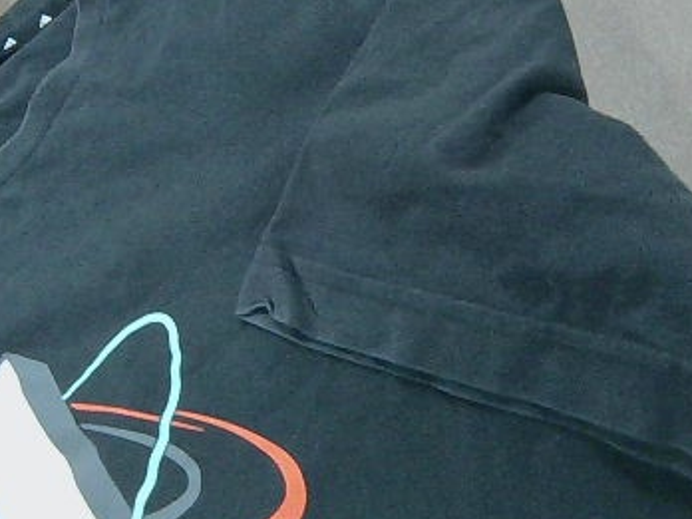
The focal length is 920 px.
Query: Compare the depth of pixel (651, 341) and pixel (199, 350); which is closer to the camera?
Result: pixel (651, 341)
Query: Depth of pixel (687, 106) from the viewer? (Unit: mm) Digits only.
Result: 285
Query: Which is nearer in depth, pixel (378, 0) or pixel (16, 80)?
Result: pixel (378, 0)
